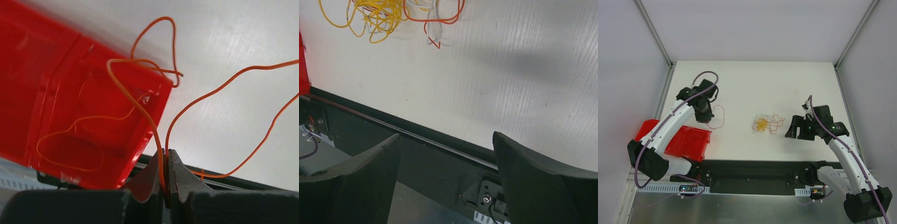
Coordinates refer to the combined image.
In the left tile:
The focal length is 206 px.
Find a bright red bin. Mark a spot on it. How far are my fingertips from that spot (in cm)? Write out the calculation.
Where the fingertips would meet: at (166, 152), depth ~ 14.9 cm
Bright red bin: at (63, 78), depth ~ 21.4 cm
Ahead = object depth - fingertip depth = 21.4 - 14.9 = 6.5 cm
Right of the fingertips ~ -10.9 cm
Down from the fingertips ~ -7.0 cm
Distance = sqrt(ahead**2 + right**2 + down**2) = sqrt(6.5**2 + (-10.9)**2 + (-7.0)**2) = 14.5 cm
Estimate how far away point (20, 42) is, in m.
0.260
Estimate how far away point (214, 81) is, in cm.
28.0
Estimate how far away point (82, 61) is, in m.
0.225
